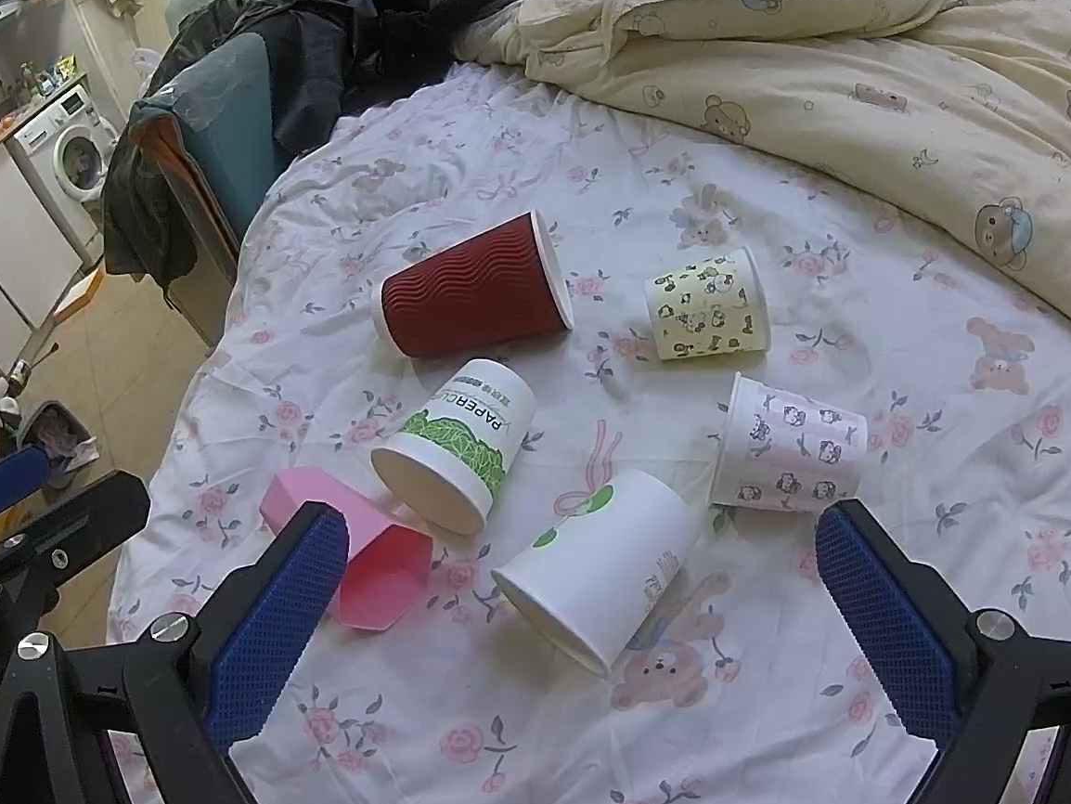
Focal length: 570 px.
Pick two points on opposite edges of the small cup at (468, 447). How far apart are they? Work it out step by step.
Physical size ~ 5.6 cm
Edges: (427, 403), (500, 482)
Size in the image = sqrt((500 - 427)**2 + (482 - 403)**2) = 108 px
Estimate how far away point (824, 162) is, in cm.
43.8
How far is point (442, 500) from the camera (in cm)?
28.0
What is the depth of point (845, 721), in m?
0.188
